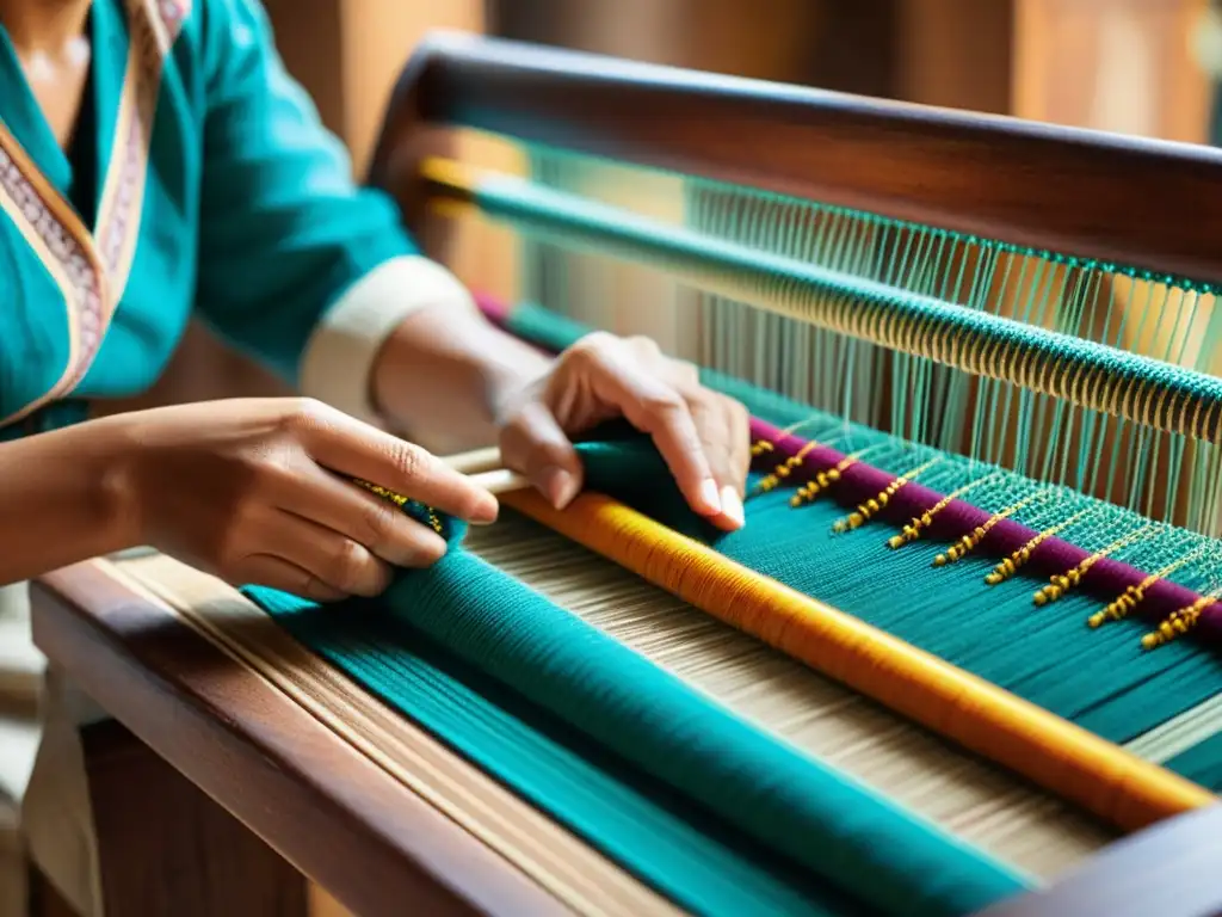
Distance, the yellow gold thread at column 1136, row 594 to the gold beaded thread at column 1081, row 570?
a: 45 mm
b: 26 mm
b
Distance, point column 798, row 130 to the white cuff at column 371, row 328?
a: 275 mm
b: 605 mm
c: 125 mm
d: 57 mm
a
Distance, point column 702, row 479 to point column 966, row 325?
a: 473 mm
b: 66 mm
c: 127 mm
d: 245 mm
c
